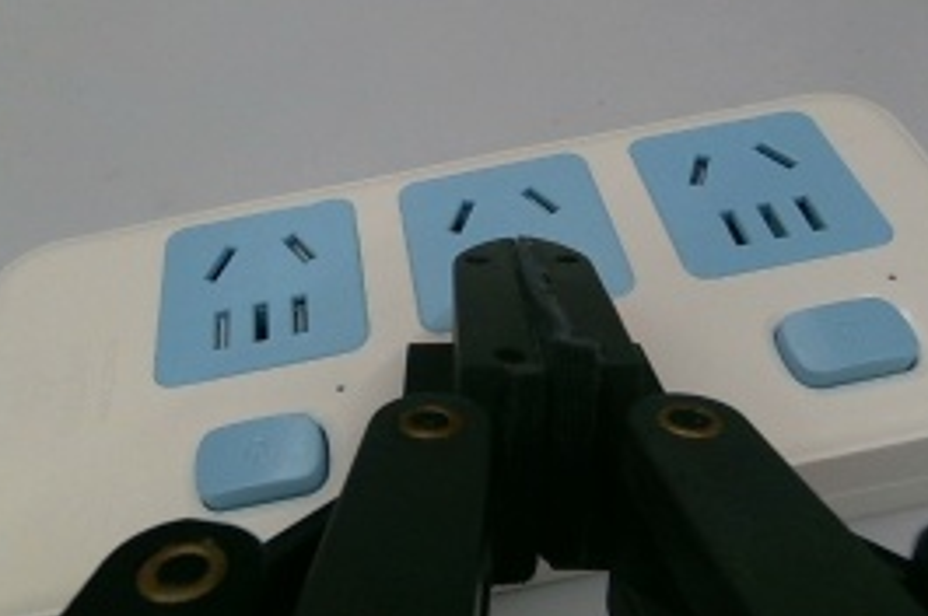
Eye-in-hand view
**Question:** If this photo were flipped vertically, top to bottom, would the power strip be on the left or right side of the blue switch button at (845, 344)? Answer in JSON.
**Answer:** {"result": "left"}

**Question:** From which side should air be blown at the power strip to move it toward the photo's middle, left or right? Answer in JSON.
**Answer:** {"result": "left"}

